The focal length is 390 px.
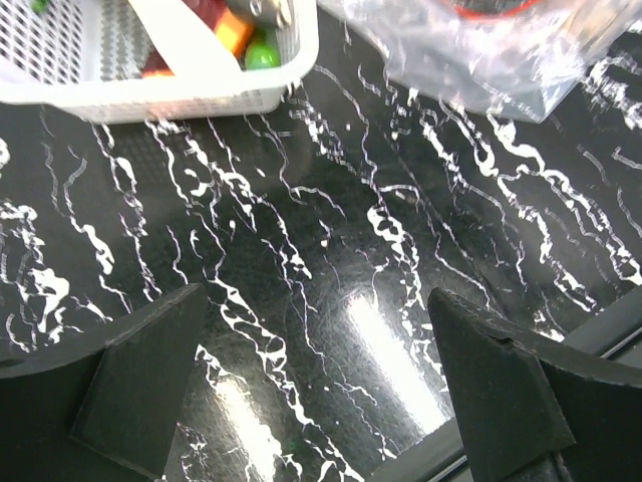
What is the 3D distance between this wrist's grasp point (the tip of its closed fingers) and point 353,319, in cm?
22.2

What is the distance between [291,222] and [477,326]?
289mm

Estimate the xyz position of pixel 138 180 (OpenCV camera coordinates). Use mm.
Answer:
(-180, -63, 382)

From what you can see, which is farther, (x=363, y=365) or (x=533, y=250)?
(x=533, y=250)

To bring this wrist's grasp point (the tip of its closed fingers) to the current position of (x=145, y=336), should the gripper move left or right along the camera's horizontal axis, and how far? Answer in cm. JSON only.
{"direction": "left", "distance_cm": 4.3}

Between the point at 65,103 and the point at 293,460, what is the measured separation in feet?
1.12

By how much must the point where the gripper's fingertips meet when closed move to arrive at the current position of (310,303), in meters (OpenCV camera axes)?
(-0.009, 0.036, 0.215)

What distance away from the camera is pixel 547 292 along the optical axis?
1.237ft

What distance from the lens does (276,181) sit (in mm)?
389

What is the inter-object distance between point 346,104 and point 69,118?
0.28 m

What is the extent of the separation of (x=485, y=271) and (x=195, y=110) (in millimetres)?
321

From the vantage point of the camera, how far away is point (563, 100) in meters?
0.42

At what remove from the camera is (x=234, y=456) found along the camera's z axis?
33.3cm

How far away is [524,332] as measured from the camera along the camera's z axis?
96 millimetres

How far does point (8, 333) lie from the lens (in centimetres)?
34.5

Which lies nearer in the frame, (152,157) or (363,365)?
(363,365)

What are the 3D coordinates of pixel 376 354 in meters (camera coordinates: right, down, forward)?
(0.050, 0.101, 0.357)

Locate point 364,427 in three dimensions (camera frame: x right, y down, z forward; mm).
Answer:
(37, 161, 343)

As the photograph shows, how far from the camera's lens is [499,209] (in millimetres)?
393

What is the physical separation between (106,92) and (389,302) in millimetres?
292

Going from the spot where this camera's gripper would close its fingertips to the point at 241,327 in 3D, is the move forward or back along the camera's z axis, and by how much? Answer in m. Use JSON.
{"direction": "forward", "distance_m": 0.207}

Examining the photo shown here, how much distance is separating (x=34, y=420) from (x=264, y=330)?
299 mm

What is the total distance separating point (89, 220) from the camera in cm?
37.1

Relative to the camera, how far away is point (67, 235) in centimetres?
36.7

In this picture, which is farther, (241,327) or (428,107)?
(428,107)
